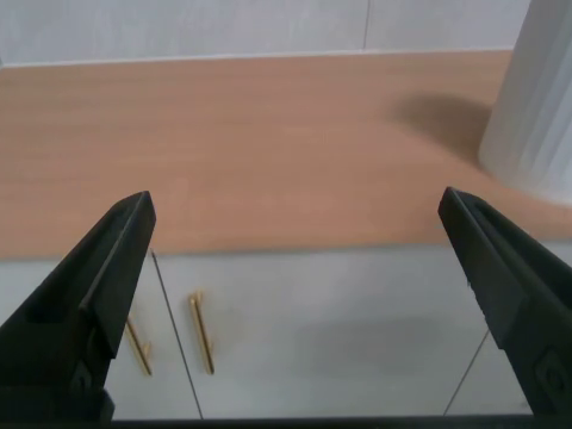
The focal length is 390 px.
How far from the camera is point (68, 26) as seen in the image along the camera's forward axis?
0.768m

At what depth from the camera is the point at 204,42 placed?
0.808 metres

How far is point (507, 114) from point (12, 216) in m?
0.524

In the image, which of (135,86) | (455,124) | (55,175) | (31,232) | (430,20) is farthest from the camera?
(430,20)

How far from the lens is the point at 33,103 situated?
619 mm

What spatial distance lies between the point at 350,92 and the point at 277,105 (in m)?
0.136

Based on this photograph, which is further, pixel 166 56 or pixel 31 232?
pixel 166 56

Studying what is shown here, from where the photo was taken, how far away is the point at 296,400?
606 mm

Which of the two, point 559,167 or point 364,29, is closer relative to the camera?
point 559,167

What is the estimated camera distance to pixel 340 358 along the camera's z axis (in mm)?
524

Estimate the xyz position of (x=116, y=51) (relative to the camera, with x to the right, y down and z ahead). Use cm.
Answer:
(-36.3, -34.8, 80.6)

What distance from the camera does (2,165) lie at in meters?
0.458

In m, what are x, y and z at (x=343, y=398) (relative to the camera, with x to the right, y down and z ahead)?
(0.092, 0.294, 0.608)

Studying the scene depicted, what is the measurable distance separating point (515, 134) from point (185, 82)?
0.539 meters

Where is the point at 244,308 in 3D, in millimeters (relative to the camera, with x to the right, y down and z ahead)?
(-47, 106, 434)

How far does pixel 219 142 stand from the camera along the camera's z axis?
1.652ft

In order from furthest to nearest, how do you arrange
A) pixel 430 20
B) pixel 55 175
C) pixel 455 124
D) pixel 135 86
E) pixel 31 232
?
pixel 430 20 → pixel 135 86 → pixel 455 124 → pixel 55 175 → pixel 31 232

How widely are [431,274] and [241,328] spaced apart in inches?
8.96

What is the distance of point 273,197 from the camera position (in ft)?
1.329

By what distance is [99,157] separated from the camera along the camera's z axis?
47.1 cm

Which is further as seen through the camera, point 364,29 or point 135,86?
point 364,29

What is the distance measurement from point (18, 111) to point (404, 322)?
656mm

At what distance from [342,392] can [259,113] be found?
1.470 ft
